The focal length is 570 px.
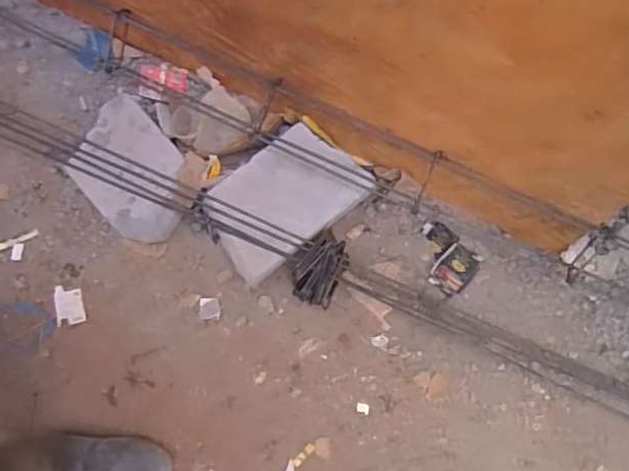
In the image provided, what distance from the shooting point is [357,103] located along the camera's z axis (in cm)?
103.9

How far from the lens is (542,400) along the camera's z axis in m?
1.099

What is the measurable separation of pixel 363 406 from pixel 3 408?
68.2 centimetres

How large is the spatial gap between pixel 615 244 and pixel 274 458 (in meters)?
0.797

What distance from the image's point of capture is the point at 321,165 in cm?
111.7

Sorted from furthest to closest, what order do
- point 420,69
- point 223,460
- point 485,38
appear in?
1. point 223,460
2. point 420,69
3. point 485,38

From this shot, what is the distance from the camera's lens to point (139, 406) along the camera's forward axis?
1.082 m

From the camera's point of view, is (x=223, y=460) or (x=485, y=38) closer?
(x=485, y=38)

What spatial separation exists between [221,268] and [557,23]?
70.9cm

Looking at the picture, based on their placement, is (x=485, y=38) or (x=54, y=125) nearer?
(x=485, y=38)

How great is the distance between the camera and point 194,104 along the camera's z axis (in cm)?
115.1

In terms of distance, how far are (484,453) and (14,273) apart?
3.230ft

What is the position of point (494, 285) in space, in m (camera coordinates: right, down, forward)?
(0.365, 0.103, 1.144)

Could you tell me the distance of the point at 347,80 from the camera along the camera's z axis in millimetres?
1011

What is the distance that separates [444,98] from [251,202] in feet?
1.294

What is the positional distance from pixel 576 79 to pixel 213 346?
776mm

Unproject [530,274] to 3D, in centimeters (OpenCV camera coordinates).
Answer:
(43.7, 8.0, 114.6)

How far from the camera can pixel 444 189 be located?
1.143 m

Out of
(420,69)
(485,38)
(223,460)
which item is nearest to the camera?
(485,38)

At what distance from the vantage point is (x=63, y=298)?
3.663ft

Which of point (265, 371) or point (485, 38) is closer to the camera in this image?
point (485, 38)

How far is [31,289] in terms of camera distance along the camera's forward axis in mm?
1111

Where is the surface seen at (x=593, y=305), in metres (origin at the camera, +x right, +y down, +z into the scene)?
(0.564, 0.141, 1.135)
